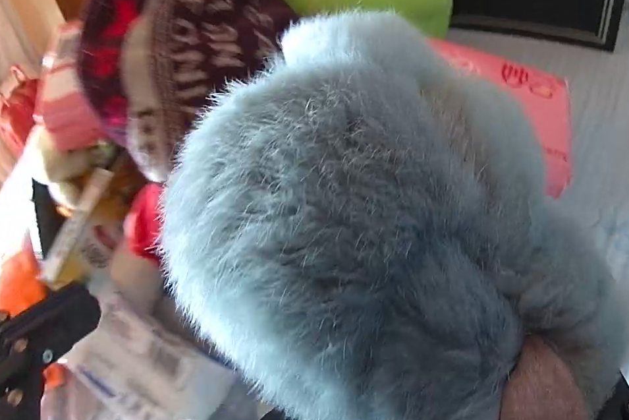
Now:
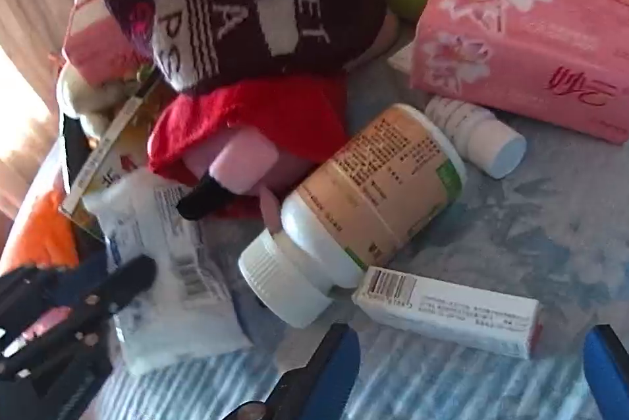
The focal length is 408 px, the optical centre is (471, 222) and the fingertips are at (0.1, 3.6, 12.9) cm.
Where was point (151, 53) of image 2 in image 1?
[128, 145]
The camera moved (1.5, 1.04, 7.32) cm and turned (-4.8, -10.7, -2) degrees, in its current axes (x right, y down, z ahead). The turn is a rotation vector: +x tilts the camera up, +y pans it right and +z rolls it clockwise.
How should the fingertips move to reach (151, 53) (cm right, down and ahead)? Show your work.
Same point in image 1: (128, 145)
Lens distortion: too large to triangulate
Estimated depth ≈ 13.8 cm
Right of the camera ≈ -15.4 cm
Down from the camera ≈ -8.2 cm
From the fingertips = (right, down, depth) − fingertips = (-15.4, -8.2, 13.8) − (0.1, 3.6, 12.9) = (-15.5, -11.8, 0.9) cm
Between the fingers? no
